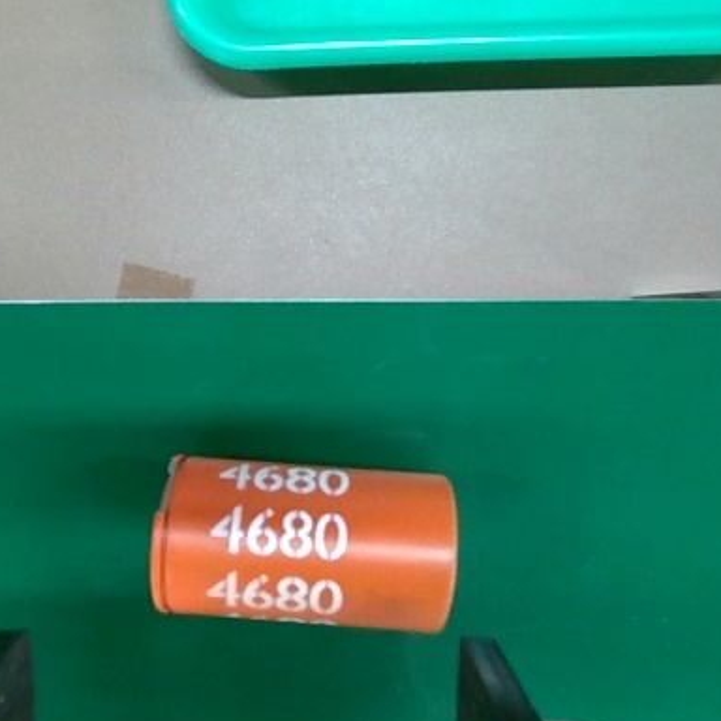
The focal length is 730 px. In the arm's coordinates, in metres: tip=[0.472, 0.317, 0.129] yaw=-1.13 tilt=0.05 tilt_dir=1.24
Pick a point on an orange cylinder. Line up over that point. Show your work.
Orange cylinder: at (308, 545)
Going straight down, the gripper lands at: (257, 628)
Gap right in the image ≈ 0.013 m
Gap up in the image ≈ 0.021 m
Image right, in the arm's axes = (cos(yaw), sin(yaw)) = (cos(-1.13), sin(-1.13)) = (0.427, -0.904)
Image up, in the arm's axes = (-sin(yaw), cos(yaw)) = (0.904, 0.427)
Move = gap right × image right + gap up × image up = 0.013 × (0.427, -0.904) + 0.021 × (0.904, 0.427) = (0.025, -0.003) m
Goal = tip + move = (0.472, 0.317) + (0.025, -0.003) = (0.497, 0.314) m
Length of the move = √(0.025² + (-0.003)²) = 0.025 m
Lined up before moving (within 0.02 m)? 0.025 ≥ 0.02, so no
